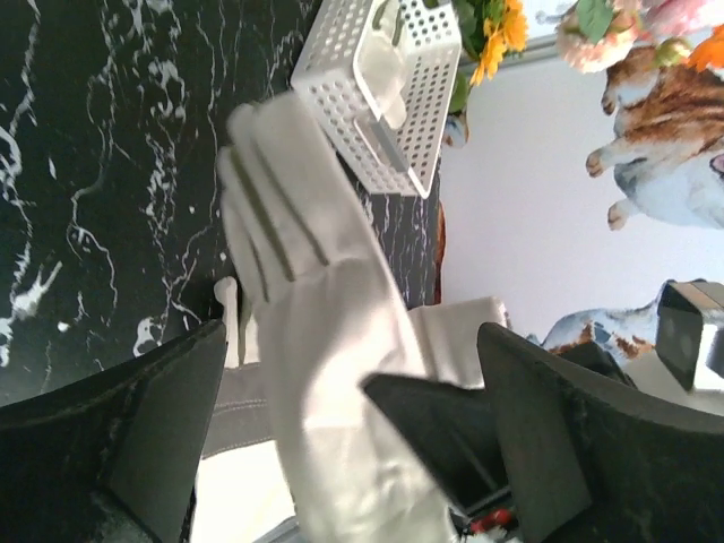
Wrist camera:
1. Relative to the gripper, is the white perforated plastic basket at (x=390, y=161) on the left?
No
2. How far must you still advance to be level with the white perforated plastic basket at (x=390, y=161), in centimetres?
32.8 centimetres
